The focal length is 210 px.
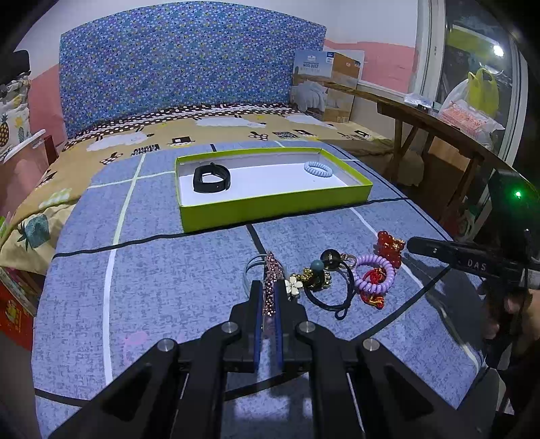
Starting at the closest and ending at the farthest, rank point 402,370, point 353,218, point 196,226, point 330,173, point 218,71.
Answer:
point 402,370, point 196,226, point 353,218, point 330,173, point 218,71

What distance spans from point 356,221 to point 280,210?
0.358 feet

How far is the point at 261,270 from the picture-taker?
0.189 meters

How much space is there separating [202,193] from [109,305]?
0.622ft

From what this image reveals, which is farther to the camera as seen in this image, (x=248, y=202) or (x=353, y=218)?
(x=353, y=218)

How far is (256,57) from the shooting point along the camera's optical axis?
107.5 centimetres

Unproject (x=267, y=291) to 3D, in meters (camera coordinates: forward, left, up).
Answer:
(0.133, 0.000, -0.039)

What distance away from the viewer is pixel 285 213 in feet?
0.821

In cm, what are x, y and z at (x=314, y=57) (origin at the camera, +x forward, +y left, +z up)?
(100.4, -31.8, 117.9)

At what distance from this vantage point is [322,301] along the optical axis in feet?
0.555

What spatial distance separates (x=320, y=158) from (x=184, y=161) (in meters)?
0.258

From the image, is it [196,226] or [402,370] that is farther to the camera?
[196,226]

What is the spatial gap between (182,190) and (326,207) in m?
0.204

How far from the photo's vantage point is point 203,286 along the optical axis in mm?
167

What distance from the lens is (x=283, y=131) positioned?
2.752 feet

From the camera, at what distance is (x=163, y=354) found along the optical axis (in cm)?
5.6

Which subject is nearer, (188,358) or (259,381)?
(188,358)

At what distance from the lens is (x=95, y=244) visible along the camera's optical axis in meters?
0.179

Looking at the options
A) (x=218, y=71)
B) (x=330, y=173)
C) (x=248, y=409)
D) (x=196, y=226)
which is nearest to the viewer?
(x=248, y=409)

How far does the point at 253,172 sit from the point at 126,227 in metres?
0.216

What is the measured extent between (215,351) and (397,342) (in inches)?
6.23

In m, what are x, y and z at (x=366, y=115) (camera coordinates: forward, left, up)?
(1.209, -0.724, 0.845)

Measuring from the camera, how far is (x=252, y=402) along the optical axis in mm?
101
